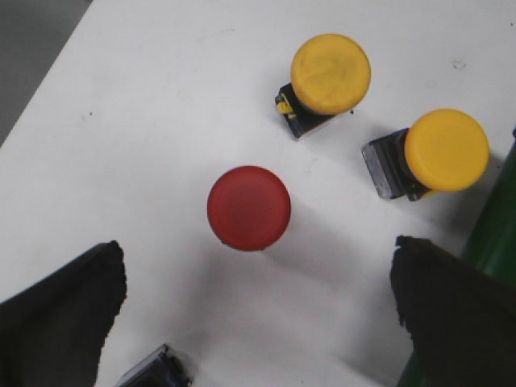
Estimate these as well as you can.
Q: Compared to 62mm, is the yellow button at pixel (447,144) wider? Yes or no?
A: no
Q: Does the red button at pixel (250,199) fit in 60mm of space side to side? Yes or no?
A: yes
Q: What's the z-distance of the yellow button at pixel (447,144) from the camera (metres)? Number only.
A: 0.183
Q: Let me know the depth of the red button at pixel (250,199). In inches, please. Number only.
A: 7.0
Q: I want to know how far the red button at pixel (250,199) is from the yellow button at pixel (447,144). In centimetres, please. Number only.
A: 9.4
